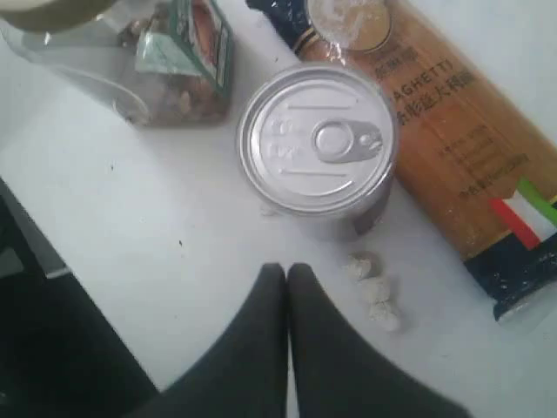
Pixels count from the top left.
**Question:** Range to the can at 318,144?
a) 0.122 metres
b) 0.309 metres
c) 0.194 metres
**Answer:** c) 0.194 metres

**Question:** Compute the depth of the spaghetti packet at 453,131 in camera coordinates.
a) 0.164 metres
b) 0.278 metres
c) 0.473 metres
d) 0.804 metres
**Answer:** b) 0.278 metres

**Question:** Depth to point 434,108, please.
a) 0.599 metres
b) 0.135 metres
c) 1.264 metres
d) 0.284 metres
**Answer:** d) 0.284 metres

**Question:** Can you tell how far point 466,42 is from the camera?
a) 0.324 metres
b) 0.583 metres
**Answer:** a) 0.324 metres

